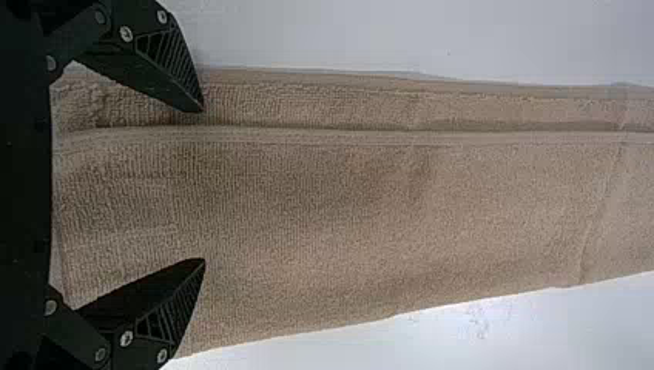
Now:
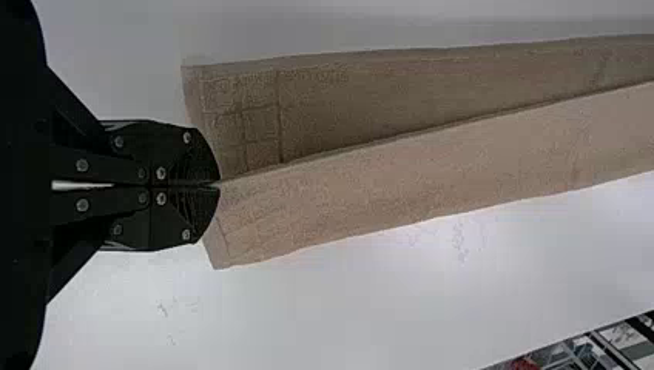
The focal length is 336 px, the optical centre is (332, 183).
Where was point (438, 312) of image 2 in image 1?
out of view
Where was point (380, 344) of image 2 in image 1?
out of view
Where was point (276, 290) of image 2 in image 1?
out of view
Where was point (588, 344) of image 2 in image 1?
out of view
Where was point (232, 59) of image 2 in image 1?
hidden
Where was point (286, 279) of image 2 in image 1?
out of view
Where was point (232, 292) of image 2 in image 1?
out of view
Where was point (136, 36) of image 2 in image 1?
out of view
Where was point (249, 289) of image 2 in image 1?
out of view
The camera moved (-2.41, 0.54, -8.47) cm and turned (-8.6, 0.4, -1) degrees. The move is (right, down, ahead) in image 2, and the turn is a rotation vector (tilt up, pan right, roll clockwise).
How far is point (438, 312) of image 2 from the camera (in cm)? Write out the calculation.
In image 1: out of view, so can't triangulate
Depth by eye: about 47.0 cm
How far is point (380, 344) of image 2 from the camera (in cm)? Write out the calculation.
In image 1: out of view, so can't triangulate
Depth by eye: about 46.5 cm
